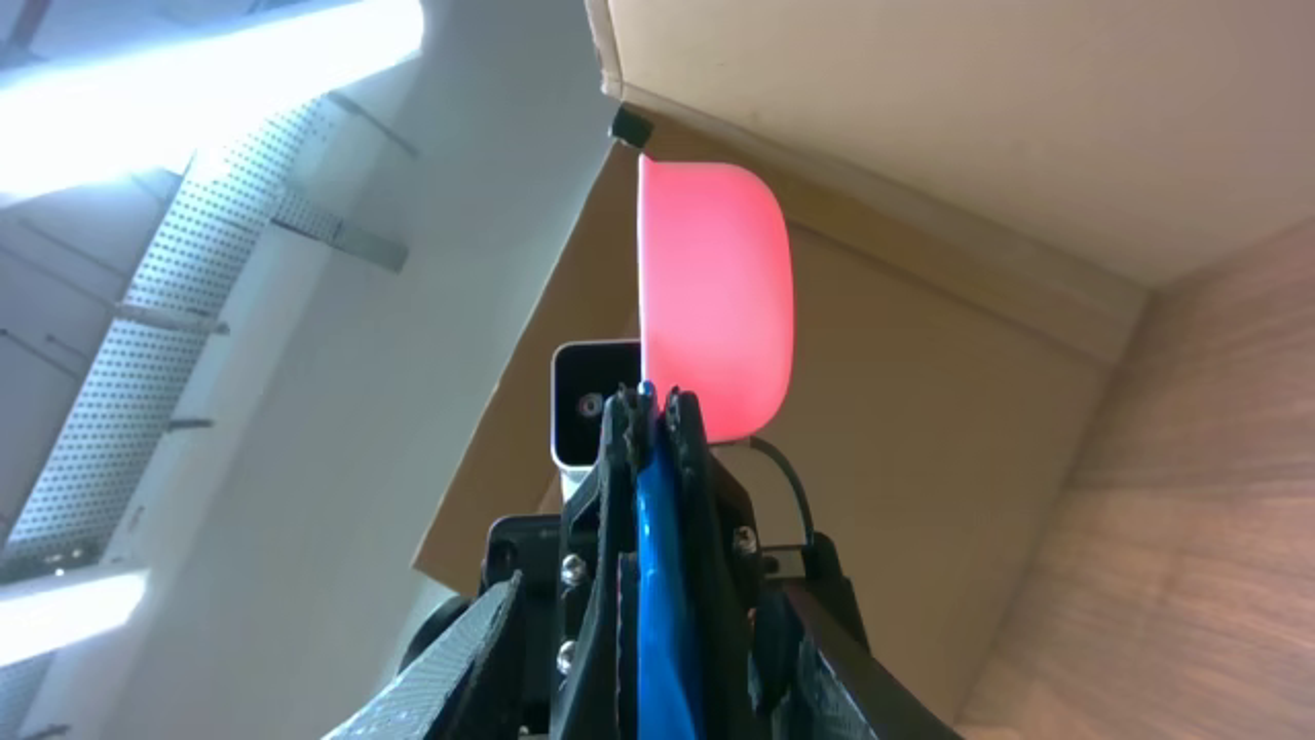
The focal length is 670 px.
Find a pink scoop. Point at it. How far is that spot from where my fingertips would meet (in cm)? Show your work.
Where the fingertips would meet: at (649, 613), depth ≈ 9.5 cm
Pink scoop: at (714, 243), depth ≈ 13.7 cm
Forward = object depth - fingertip depth = 13.7 - 9.5 = 4.2 cm
Right of the fingertips ≈ 1.3 cm
Down from the fingertips ≈ -6.1 cm
Total distance = sqrt(forward^2 + right^2 + down^2) = sqrt(4.2^2 + 1.3^2 + (-6.1)^2) = 7.5 cm
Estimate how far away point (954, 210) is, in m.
0.856
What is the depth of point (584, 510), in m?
0.144
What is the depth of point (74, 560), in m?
1.738
